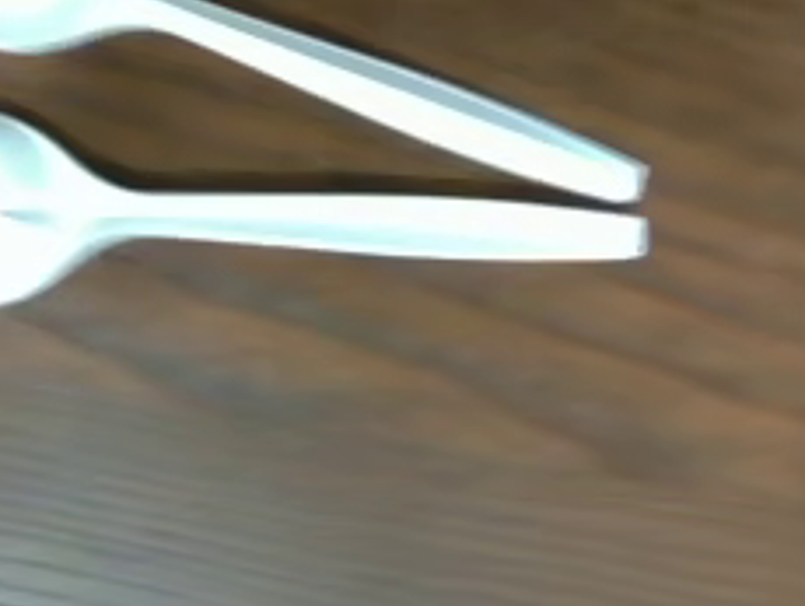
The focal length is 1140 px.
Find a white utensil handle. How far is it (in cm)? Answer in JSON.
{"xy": [337, 225], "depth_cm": 22.4}
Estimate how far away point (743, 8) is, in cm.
23.4
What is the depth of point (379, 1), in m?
0.23
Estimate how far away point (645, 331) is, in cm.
23.2
